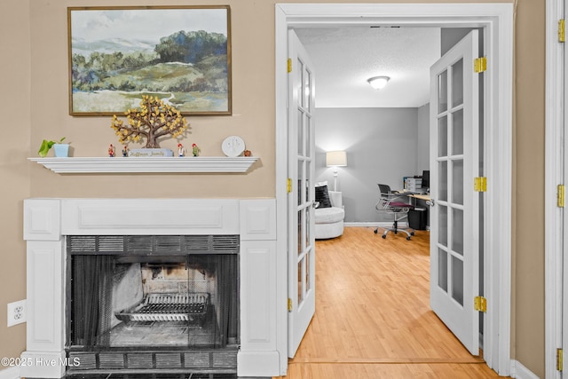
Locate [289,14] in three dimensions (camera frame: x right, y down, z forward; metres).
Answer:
(0.03, -1.03, 1.95)

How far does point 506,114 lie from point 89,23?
2.55m

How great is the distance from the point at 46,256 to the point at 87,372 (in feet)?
2.39

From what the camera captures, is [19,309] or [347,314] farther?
[347,314]

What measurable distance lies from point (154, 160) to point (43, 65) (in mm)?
942

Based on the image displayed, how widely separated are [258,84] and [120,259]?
53.5 inches

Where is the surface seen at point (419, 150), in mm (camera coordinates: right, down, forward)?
(2972, -858, 7262)

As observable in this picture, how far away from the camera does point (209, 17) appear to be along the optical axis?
1979 mm

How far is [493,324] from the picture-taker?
2.00 m

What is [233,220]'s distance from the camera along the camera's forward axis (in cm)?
195

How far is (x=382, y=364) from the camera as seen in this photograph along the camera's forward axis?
2066 millimetres

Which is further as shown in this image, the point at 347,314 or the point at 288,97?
the point at 347,314

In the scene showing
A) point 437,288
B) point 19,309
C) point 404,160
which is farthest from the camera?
point 404,160

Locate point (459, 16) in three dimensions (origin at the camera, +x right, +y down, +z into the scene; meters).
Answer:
(1.04, -1.03, 1.96)

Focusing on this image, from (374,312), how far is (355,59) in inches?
126

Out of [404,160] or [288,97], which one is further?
[404,160]

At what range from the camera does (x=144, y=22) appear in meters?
2.00

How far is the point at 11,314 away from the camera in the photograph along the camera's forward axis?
6.35 ft

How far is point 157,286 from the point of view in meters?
2.08

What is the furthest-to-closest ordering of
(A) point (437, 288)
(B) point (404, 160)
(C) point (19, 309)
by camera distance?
(B) point (404, 160) > (A) point (437, 288) > (C) point (19, 309)

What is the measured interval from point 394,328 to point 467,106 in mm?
1695

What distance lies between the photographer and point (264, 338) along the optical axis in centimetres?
195

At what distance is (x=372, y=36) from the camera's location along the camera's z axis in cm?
367
